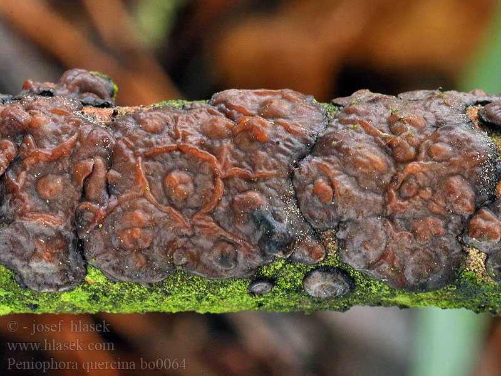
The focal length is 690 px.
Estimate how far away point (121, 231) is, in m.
0.063
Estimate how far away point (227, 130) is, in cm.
6.5
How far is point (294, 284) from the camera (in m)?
0.068
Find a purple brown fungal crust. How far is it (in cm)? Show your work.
Pixel: (204, 188)
Edges: (84, 248), (324, 124)
Apparent span = sqrt((324 - 84)**2 + (248 - 124)**2) = 270 px
Physical span ~ 2.5 cm
Depth = focal length * physical span / apparent span = 690 * 2.5 / 270 = 6.4 cm
